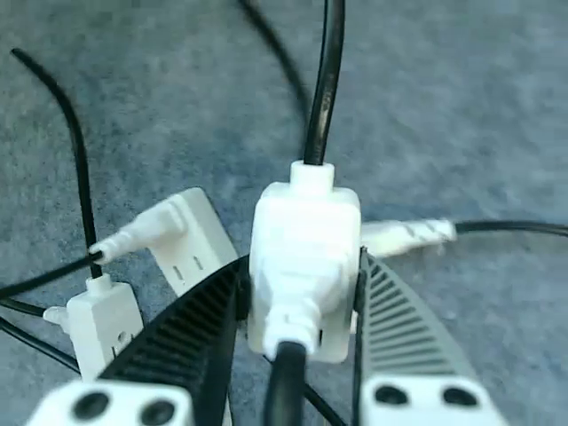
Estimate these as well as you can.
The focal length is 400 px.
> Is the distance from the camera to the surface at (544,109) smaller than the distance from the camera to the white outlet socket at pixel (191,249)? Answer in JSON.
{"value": true}
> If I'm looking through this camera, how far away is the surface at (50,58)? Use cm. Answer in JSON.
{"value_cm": 20.9}
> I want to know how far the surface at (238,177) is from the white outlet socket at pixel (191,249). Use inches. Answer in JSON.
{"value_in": 1.5}
